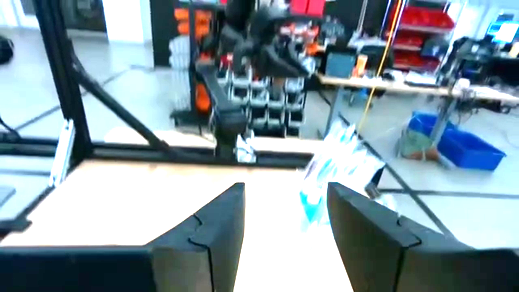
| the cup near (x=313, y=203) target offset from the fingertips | 3 inches to the right; 8 inches down; 13 inches forward |
